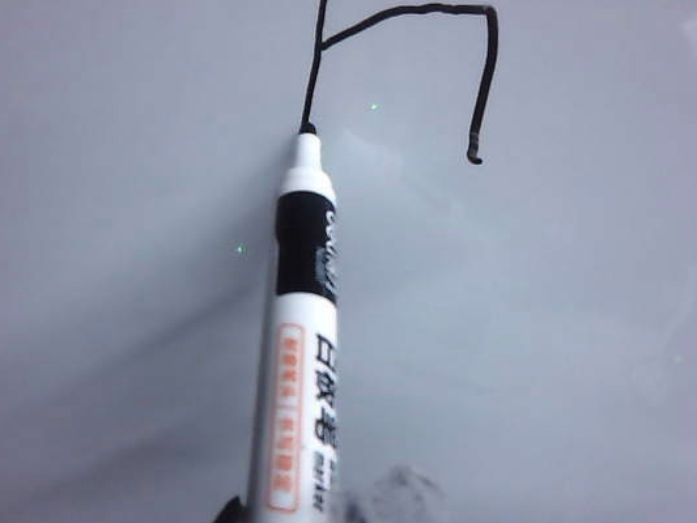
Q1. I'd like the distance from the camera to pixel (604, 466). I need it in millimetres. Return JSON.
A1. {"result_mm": 163}

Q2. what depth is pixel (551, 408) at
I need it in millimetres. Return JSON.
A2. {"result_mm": 164}

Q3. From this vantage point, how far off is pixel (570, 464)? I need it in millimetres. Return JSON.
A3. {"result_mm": 163}

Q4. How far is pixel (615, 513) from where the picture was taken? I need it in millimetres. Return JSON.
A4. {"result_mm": 162}

